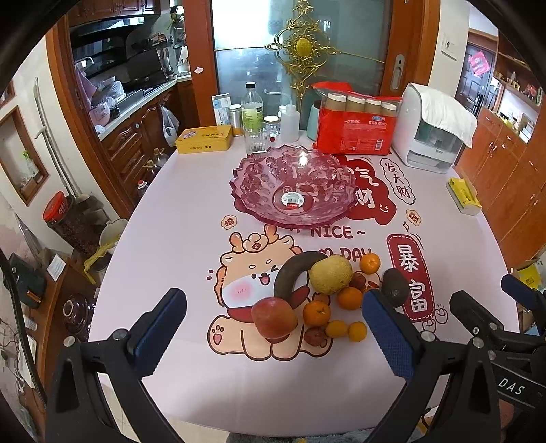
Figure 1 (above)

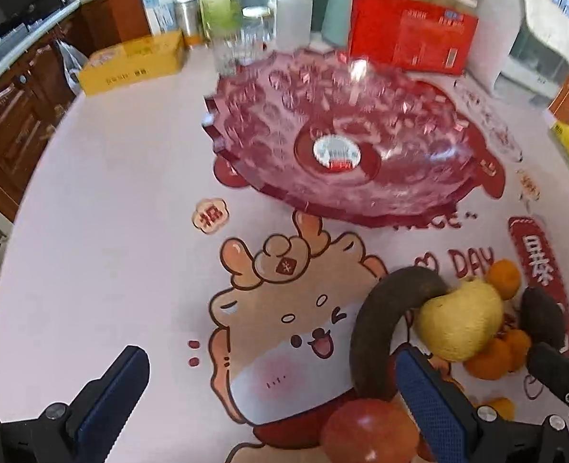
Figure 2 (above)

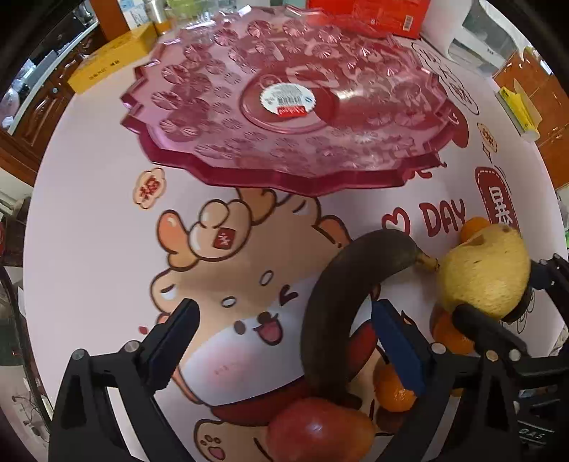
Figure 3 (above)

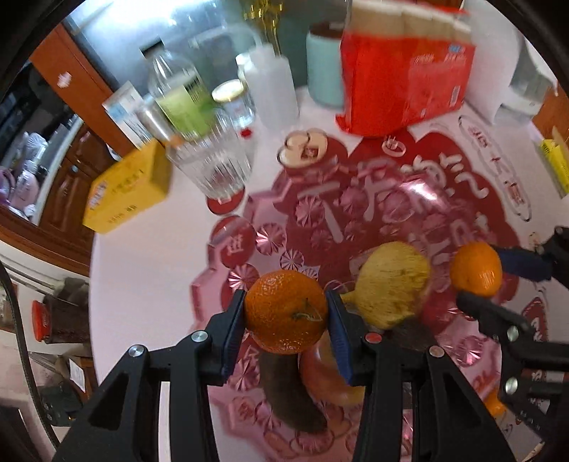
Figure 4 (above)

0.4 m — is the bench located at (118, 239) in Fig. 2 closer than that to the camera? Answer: Yes
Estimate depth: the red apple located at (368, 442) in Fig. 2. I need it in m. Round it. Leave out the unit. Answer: 0.14
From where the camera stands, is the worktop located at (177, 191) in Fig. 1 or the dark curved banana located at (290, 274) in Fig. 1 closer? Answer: dark curved banana
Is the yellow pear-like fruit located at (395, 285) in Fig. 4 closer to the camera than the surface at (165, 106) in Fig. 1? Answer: Yes
